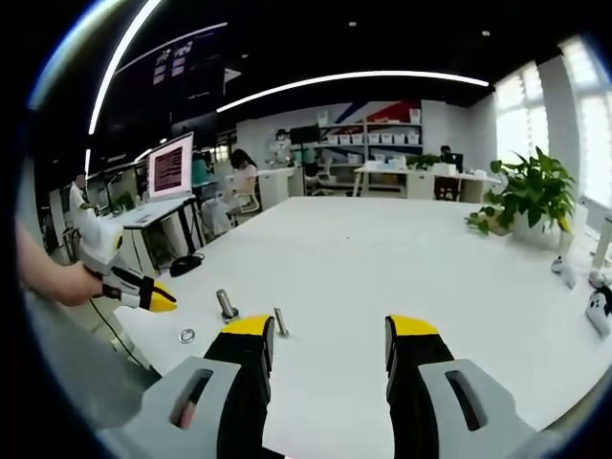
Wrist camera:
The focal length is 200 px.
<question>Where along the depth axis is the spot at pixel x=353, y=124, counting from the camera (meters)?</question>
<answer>approximately 5.3 m</answer>
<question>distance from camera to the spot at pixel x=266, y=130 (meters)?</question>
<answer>approximately 5.8 m</answer>
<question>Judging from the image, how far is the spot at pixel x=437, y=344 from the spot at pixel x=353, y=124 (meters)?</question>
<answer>approximately 6.2 m</answer>
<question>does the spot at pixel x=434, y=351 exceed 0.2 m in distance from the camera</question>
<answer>no</answer>
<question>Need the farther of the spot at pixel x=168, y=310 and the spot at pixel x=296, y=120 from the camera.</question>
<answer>the spot at pixel x=296, y=120</answer>
